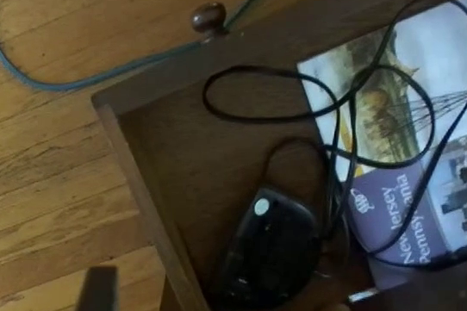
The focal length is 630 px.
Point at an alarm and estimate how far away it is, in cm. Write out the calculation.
Location: (278, 253)
Endpoints: (232, 238), (309, 278)
Apparent size = sqrt((309 - 232)^2 + (278 - 238)^2) = 87 px
Actual size: about 6.7 cm
Distance from the camera = focal length * actual size / apparent size = 630 * 6.7 / 87 = 48.5 cm
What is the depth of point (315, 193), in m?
0.50
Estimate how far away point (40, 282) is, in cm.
103.8
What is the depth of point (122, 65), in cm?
93.6
